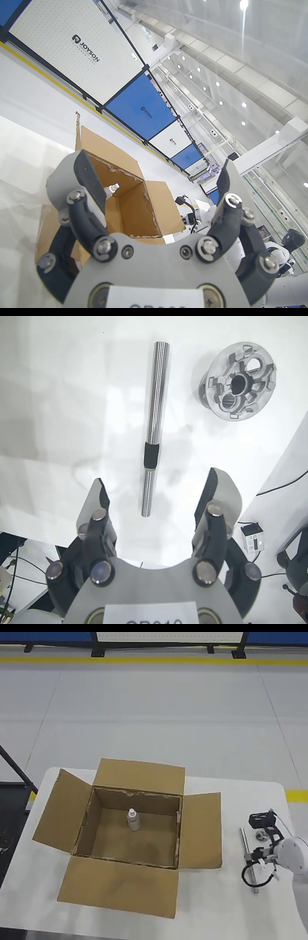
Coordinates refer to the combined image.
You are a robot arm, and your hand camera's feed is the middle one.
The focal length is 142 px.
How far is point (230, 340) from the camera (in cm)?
13.9
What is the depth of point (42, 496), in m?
0.242
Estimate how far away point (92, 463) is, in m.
0.211
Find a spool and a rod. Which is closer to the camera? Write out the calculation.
Spool: at (238, 392), depth: about 11.5 cm
Rod: at (154, 429), depth: about 17.4 cm
Compare the depths: 11.5 < 17.4
Closer: spool
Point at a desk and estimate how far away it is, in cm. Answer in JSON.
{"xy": [50, 388], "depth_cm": 16.6}
